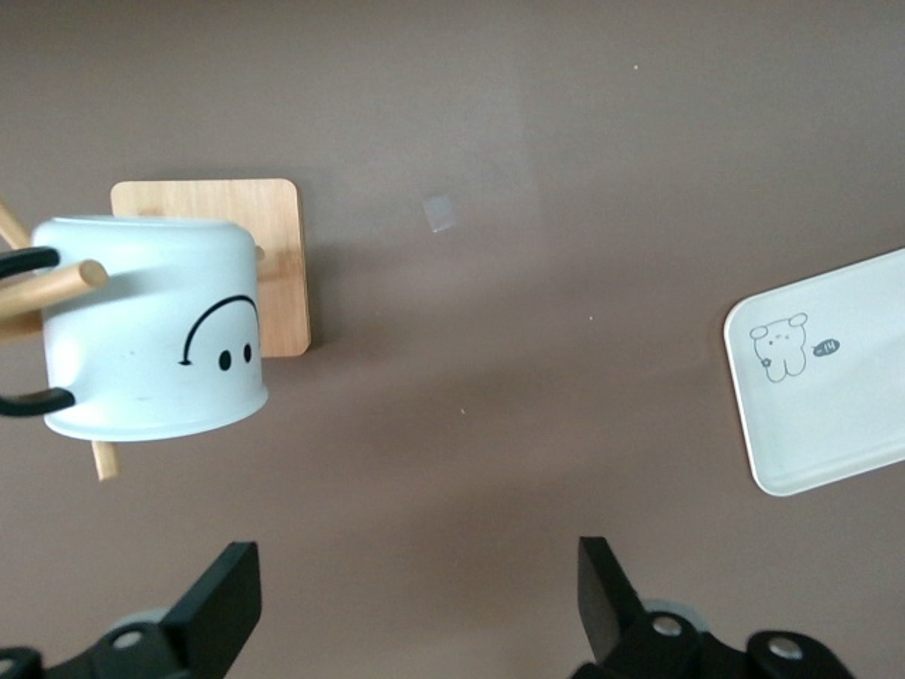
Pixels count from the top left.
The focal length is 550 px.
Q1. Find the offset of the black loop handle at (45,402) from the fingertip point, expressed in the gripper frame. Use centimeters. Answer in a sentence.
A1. It needs 13.9cm left, 3.9cm up and 3.6cm forward.

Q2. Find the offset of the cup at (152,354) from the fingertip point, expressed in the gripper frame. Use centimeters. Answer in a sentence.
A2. It needs 10.2cm left, 5.6cm up and 4.2cm forward.

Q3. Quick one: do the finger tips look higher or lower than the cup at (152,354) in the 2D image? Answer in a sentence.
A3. In the 2D image, the finger tips appear lower than the cup at (152,354).

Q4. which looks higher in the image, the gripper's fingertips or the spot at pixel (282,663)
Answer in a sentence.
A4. The gripper's fingertips are higher in the image.

